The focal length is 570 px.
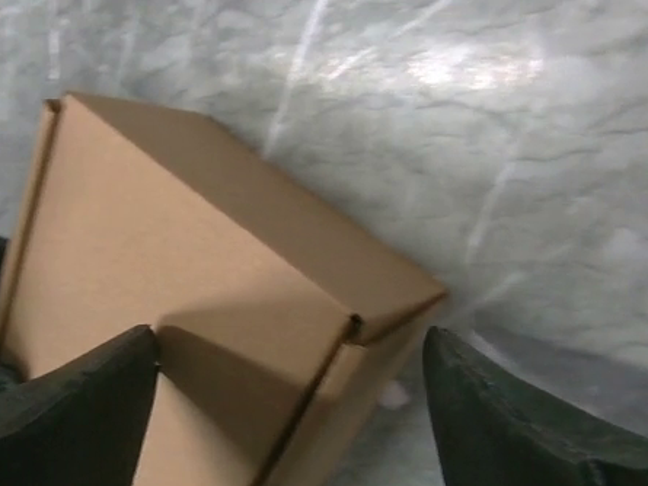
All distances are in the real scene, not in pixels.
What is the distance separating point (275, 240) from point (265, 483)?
59 millimetres

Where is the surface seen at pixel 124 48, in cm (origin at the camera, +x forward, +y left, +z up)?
(22.6, 7.9, 7.7)

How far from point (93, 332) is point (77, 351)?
0.010 meters

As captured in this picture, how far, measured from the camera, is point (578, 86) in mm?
147

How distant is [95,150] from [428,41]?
0.318 feet

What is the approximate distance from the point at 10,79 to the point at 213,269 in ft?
0.645

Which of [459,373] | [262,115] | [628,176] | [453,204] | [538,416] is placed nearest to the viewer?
[538,416]

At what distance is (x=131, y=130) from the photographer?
15.3cm

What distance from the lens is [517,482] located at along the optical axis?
3.29 inches

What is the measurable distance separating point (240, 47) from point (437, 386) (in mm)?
131

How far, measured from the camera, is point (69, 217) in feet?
0.526

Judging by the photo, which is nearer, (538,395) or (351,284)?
(538,395)

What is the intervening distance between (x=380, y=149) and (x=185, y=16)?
0.302 feet

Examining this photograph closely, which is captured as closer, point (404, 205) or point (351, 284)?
point (351, 284)

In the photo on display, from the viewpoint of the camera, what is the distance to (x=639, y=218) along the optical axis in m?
0.143

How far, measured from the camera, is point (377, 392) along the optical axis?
0.172 meters

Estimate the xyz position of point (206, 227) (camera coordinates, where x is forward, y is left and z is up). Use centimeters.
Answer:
(13.6, 2.8, 0.4)

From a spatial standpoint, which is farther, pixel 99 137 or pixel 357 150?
pixel 357 150

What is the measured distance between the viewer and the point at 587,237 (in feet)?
0.489

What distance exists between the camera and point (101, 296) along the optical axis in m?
0.157

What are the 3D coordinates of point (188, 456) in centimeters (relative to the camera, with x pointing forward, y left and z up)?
(14.7, 3.6, -5.6)

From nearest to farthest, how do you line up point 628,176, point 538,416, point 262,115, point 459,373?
point 538,416
point 459,373
point 628,176
point 262,115

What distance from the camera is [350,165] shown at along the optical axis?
0.182 metres
